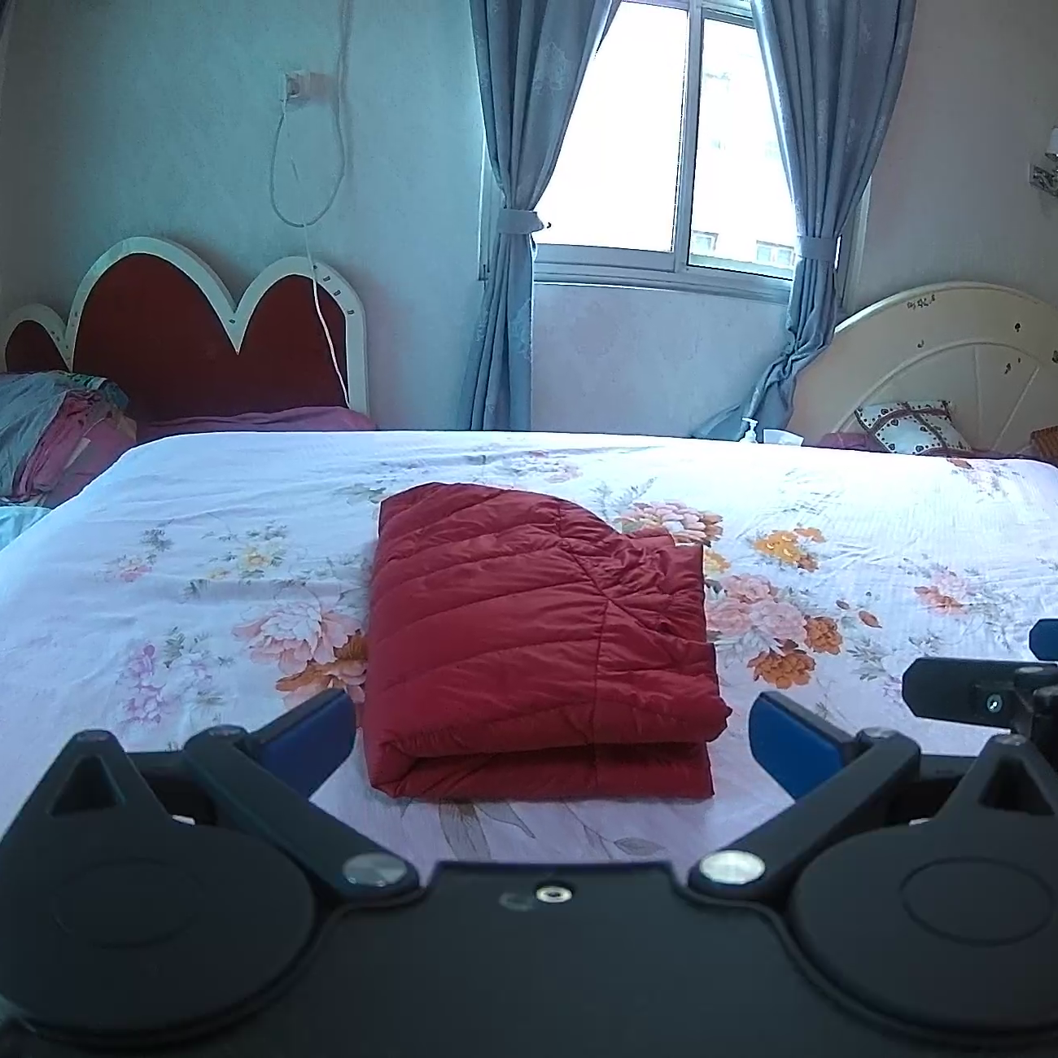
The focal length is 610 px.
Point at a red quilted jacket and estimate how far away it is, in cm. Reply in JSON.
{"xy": [539, 652], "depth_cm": 36.8}
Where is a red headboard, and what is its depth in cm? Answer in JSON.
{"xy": [155, 325], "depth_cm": 131.5}
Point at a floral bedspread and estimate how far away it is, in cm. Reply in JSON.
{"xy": [196, 592], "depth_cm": 46.7}
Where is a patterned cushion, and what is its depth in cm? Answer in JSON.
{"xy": [906, 427], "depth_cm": 158.1}
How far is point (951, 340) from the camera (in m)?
1.548
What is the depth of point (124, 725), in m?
0.334
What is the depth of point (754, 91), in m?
1.272
